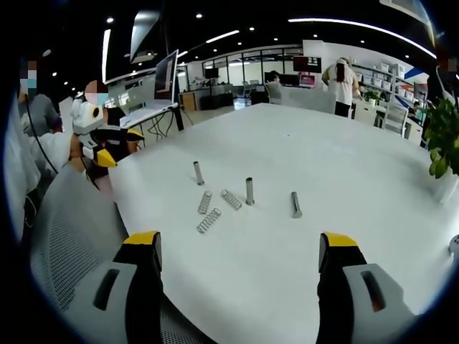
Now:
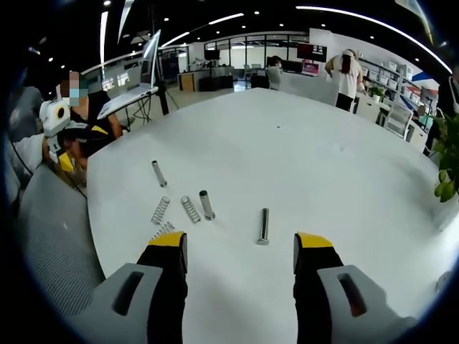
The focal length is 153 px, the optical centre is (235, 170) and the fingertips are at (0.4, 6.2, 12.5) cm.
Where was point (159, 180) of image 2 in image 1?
[197, 179]
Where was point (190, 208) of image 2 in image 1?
[230, 198]
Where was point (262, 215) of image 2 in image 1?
[291, 197]
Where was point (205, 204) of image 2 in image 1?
[249, 190]
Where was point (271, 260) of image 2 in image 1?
[305, 230]
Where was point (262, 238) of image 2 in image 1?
[296, 211]
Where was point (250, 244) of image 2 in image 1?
[287, 218]
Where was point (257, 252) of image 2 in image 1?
[293, 224]
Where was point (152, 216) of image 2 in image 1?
[197, 208]
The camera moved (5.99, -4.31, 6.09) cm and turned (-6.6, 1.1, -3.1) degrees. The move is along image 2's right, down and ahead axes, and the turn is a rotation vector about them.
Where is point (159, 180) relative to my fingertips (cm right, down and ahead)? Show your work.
Same point in image 1: (197, 179)
Lens distortion: too large to triangulate
Depth ≈ 27.3 cm
Right of the camera ≈ -14.9 cm
Down from the camera ≈ 2.0 cm
Offset = (right, down, depth) - fingertips = (-14.9, 2.0, 27.3) - (0.4, 6.2, 12.5) = (-15.3, -4.2, 14.8) cm
If I closed now, would that point be between the fingertips? no
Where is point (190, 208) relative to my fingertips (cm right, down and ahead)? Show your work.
Same point in image 1: (230, 198)
Lens distortion: too large to triangulate
Depth ≈ 24.1 cm
Right of the camera ≈ -7.5 cm
Down from the camera ≈ 6.5 cm
Offset = (right, down, depth) - fingertips = (-7.5, 6.5, 24.1) - (0.4, 6.2, 12.5) = (-7.9, 0.3, 11.6) cm
If I closed now, would that point be between the fingertips? no
